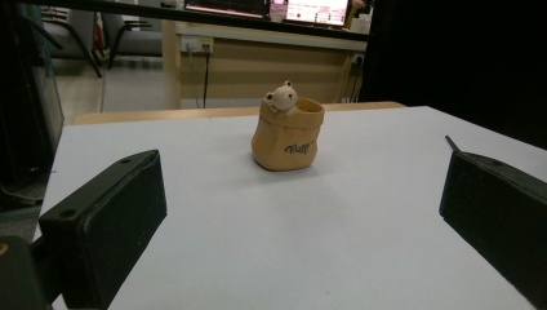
The segment joining the tan pot at 288,138 and the white desk at 290,257 has a length of fourteen centimetres.
The direct distance between the spot at 225,282 and the spot at 484,265 works out to twenty-three centimetres.
The distance between the camera and the white desk at 290,257 comes out to twenty-three centimetres.
From the spot at 370,76 to the spot at 354,256 it is one hundred thirty-four centimetres.
For the spot at 123,97 versus the spot at 370,76, the deeper object is the spot at 123,97.
Of the tan pot at 288,138 and the spot at 225,282, the more remote from the camera is the tan pot at 288,138.
